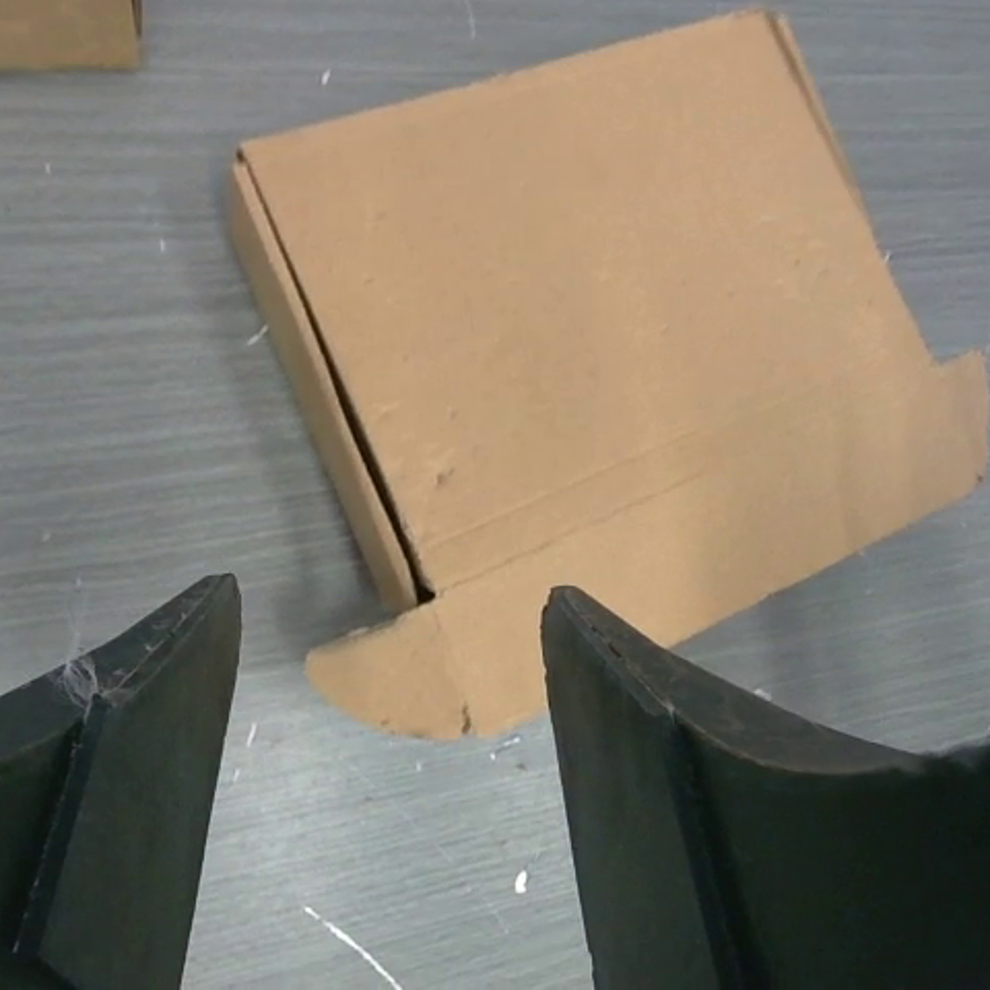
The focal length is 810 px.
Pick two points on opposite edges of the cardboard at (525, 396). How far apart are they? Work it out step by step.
Physical span ≈ 26.3 cm
Opposite edges: (321, 450), (901, 297)
Apparent span = √((901 - 321)² + (450 - 297)²) = 600 px
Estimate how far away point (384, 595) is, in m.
0.328
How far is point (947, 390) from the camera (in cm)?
35.3
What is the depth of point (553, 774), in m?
0.365
